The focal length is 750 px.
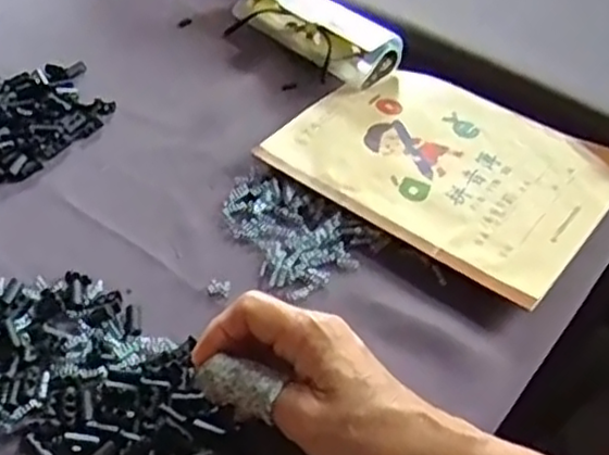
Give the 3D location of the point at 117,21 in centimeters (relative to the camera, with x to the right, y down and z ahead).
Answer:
(-16.2, -18.0, 63.8)

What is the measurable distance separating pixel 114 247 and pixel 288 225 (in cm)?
11.3

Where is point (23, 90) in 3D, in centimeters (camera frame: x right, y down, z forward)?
(-21.5, -10.5, 55.8)

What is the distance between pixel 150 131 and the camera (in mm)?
551

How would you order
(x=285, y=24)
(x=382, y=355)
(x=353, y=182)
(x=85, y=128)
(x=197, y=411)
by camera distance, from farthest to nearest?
(x=285, y=24), (x=85, y=128), (x=353, y=182), (x=382, y=355), (x=197, y=411)

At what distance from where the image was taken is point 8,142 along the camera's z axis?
1.716 feet

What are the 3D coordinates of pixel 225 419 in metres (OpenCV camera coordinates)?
(-0.041, 0.101, 0.390)

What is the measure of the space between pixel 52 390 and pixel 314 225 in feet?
0.614

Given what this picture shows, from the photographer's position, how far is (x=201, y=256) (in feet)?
1.537

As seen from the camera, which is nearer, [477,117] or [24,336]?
[24,336]

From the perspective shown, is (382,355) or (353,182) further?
(353,182)

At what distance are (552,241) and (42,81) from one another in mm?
391

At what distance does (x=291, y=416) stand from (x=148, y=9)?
0.437 metres

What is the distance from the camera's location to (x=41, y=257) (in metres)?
0.469

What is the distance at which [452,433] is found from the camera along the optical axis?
34.2 cm

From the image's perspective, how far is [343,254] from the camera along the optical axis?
1.520 feet

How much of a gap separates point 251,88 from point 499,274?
24.6cm

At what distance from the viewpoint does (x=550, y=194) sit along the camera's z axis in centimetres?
48.6

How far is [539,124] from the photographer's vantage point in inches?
20.73

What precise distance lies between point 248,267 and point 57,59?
0.270m

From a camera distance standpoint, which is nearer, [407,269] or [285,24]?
[407,269]

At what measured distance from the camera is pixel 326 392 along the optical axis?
0.339 metres

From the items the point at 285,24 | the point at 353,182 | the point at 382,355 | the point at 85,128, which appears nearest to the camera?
the point at 382,355
